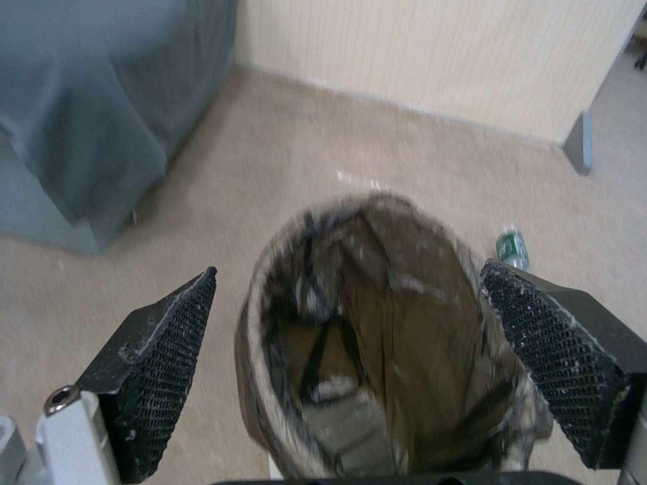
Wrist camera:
What's the camera depth reading for the small green-labelled bottle near [513, 248]? Reply in plain English.
It's roughly 0.691 meters from the lens.
Quick one: depth of point [499, 348]? Reply in plain English.
It's about 0.321 meters away.
Assess if point [232, 184] is at a larger distance from the camera than point [96, 54]. Answer yes or no.
Yes.
What's the camera's distance to point [42, 177]? Reply in plain English.
The depth is 0.411 meters.
How far is point [480, 235] from where the picture was taken? Reply in plain English.
Roughly 0.791 meters from the viewpoint.
What's the camera depth reading for point [364, 39]? Reply in plain English.
Approximately 1.046 meters.
If you measured straight from point [480, 235] to point [395, 23] with a ruler, what would you get? Reply in plain English.
Approximately 0.566 meters.
